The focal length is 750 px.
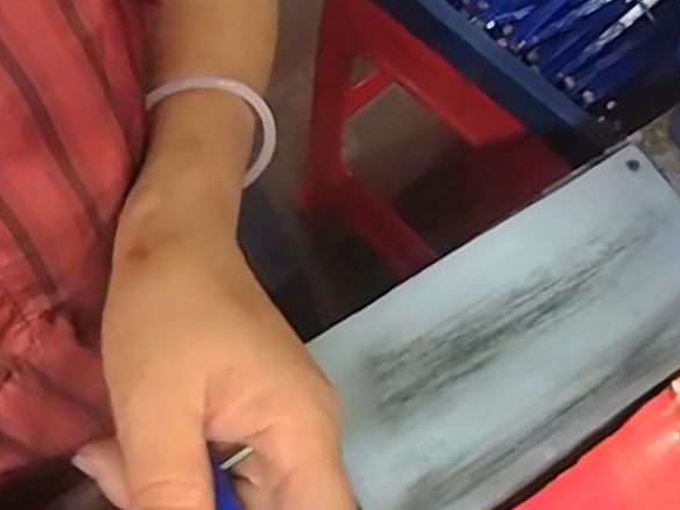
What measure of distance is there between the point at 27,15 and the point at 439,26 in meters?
0.385

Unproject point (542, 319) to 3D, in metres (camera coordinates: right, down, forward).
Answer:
(0.088, 0.027, 0.327)

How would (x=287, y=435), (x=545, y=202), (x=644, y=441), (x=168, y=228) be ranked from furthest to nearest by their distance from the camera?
(x=545, y=202), (x=644, y=441), (x=168, y=228), (x=287, y=435)

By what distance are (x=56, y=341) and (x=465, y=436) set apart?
16.3 centimetres

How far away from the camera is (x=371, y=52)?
2.227 ft

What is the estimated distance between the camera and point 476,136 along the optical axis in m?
0.640

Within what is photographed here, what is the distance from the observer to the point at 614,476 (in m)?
0.306

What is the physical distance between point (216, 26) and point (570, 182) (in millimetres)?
177

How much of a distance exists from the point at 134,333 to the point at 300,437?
5.8 centimetres

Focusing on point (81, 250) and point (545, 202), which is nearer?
point (81, 250)

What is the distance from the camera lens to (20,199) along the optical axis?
23.5 centimetres

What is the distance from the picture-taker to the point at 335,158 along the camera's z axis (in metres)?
0.871

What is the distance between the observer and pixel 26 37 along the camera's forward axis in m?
0.206

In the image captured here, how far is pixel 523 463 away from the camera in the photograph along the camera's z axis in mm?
307

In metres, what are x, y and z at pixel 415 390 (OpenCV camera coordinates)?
(0.031, 0.056, 0.317)

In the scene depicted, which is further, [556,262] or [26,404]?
[556,262]

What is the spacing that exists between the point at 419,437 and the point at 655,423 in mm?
98

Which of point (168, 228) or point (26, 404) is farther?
point (26, 404)

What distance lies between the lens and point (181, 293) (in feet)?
0.752

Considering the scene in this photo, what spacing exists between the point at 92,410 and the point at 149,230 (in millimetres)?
93

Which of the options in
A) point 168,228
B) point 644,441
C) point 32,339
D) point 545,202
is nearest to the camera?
point 168,228

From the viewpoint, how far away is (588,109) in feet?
1.638

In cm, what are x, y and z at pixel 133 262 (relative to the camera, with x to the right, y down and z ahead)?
(-6.5, 0.2, 23.8)
